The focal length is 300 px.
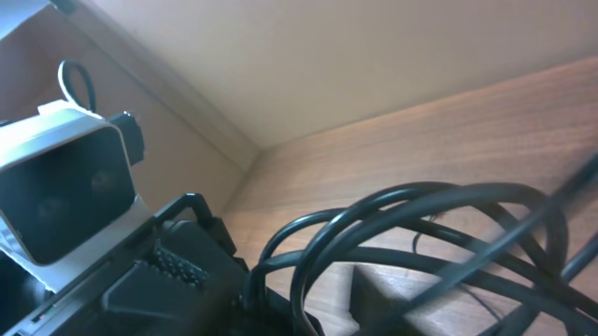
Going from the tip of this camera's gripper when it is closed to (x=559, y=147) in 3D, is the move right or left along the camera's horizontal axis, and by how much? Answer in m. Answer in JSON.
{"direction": "right", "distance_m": 0.345}

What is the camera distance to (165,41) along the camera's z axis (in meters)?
0.848

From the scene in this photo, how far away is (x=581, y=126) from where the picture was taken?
390 millimetres

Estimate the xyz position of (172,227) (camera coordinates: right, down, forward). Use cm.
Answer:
(-5.7, 2.8, 13.9)

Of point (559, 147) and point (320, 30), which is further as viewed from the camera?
point (320, 30)

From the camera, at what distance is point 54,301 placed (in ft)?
0.379

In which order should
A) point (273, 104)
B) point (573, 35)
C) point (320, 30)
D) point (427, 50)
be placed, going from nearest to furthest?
point (573, 35), point (427, 50), point (320, 30), point (273, 104)

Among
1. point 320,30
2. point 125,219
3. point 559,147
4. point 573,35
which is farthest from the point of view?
point 320,30

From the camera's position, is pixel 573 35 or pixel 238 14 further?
pixel 238 14

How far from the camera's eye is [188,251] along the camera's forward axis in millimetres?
128

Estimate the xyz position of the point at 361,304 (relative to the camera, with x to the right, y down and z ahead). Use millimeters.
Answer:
(17, 35, 77)

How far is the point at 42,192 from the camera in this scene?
4.00 inches

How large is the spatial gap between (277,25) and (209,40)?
8.68 inches

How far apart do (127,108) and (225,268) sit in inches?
36.46

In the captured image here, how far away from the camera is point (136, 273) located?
0.115 meters

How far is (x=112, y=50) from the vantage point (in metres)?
0.885

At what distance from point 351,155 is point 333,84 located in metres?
0.177

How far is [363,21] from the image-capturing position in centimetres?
56.9

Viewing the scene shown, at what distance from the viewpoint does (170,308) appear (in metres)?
0.107

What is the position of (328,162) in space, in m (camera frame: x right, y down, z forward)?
(0.082, -0.012, 0.767)

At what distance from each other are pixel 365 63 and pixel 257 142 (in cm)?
54.8

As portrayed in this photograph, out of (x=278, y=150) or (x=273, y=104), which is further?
(x=278, y=150)

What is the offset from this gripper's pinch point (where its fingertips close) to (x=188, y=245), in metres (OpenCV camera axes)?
(-0.046, -0.001, 0.035)

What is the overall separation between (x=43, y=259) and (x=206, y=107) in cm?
94.7

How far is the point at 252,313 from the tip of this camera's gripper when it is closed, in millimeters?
29

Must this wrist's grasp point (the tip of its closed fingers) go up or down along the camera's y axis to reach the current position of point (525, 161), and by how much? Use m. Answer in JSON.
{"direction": "up", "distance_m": 0.043}

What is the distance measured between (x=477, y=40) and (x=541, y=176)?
0.858 ft
